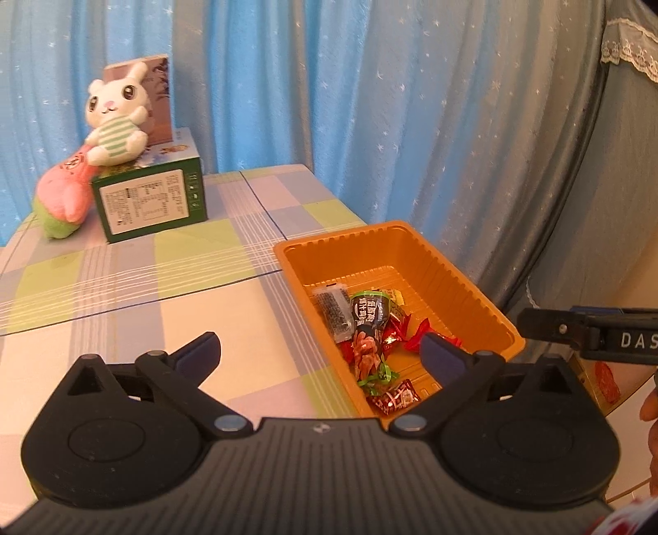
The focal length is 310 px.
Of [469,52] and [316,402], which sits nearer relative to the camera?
[316,402]

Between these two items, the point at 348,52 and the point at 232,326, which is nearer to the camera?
the point at 232,326

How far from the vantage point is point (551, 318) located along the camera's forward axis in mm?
158

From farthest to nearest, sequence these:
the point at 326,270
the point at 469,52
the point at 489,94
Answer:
1. the point at 489,94
2. the point at 469,52
3. the point at 326,270

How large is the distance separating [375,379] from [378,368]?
12 mm

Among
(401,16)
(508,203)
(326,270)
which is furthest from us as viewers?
(508,203)

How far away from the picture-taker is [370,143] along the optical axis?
0.826 meters

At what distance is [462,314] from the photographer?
359mm

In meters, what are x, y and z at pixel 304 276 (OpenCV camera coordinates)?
(-0.022, 0.022, 0.421)

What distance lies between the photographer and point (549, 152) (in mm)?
869

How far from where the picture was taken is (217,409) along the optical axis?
0.064 metres

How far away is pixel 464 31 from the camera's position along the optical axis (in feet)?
2.035

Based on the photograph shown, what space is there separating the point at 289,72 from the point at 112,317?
2.124ft

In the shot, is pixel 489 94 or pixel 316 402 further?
pixel 489 94

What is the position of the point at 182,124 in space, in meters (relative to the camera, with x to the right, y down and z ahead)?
(-0.337, -0.331, 0.644)

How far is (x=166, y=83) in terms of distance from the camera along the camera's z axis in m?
0.468

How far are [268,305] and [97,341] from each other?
9.50 inches

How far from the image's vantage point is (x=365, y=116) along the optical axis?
0.785m

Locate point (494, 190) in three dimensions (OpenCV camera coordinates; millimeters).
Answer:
(608, -242, 929)

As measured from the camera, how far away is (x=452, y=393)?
0.229 ft

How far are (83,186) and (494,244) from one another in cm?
123.3

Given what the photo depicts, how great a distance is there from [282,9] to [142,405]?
0.798 metres

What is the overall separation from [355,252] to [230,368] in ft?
0.776
